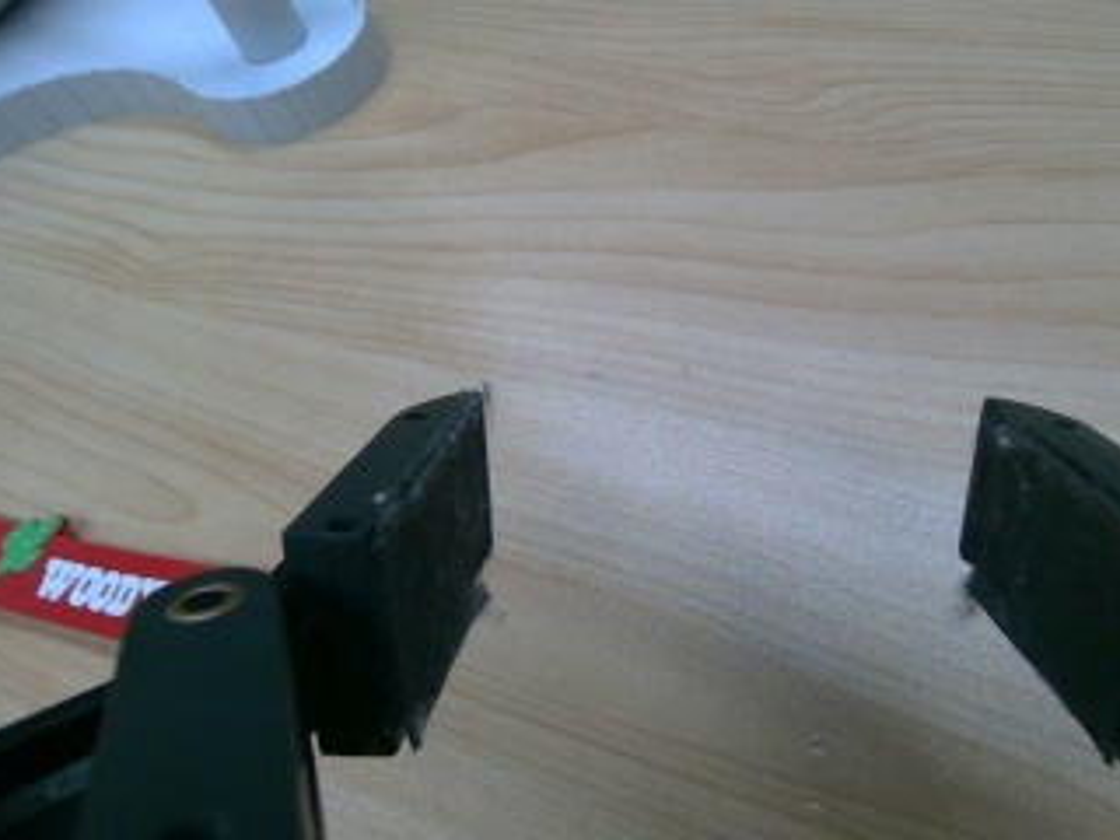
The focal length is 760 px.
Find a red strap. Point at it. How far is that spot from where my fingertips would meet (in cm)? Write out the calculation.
Where the fingertips would meet: pixel (723, 463), depth ≈ 11.2 cm
Red strap: pixel (22, 568), depth ≈ 15.2 cm
Forward = object depth - fingertip depth = 15.2 - 11.2 = 4.0 cm
Right of the fingertips ≈ -13.8 cm
Down from the fingertips ≈ 2.4 cm
Distance = sqrt(forward^2 + right^2 + down^2) = sqrt(4.0^2 + (-13.8)^2 + 2.4^2) = 14.6 cm
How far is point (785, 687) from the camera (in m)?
0.128
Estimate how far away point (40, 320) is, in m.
0.193
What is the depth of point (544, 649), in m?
0.136
